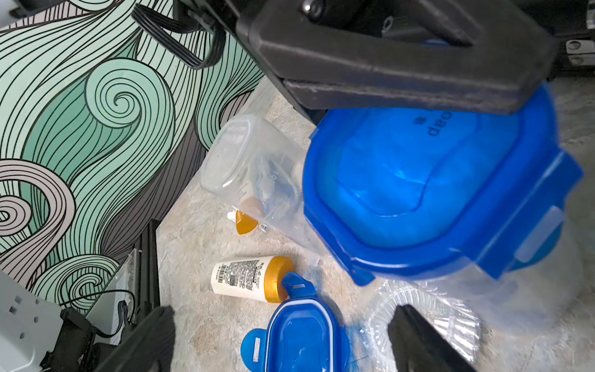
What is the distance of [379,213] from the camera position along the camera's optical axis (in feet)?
0.343

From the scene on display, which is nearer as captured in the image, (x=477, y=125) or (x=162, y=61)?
(x=477, y=125)

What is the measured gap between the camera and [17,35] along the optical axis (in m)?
0.419

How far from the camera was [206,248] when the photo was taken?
44.8 cm

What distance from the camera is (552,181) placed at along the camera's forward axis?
0.080 meters

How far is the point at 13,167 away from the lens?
50.1cm

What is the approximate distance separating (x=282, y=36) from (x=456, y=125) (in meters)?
0.062

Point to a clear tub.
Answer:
[548, 280]

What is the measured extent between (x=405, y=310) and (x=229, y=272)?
0.275m

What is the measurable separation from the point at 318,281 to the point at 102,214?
0.553m

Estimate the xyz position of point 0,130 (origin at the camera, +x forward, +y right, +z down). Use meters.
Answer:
(0.467, -0.521, -0.090)

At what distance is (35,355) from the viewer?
1.051 ft

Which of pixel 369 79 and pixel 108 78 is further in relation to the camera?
pixel 108 78

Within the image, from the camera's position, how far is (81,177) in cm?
56.1

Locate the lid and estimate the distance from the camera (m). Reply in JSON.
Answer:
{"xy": [434, 186], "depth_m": 0.095}

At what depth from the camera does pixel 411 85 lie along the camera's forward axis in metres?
0.088

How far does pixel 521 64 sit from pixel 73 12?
611 mm

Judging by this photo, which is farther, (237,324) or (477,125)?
(237,324)

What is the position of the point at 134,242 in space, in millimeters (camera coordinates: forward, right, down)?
(676, -385, 122)
